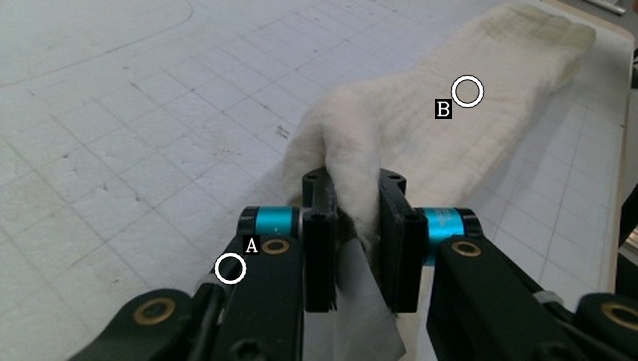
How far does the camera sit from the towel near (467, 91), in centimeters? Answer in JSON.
{"result_cm": 20.3}
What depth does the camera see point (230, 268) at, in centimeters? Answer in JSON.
{"result_cm": 7.1}
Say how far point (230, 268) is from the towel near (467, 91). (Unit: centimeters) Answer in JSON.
{"result_cm": 18.9}
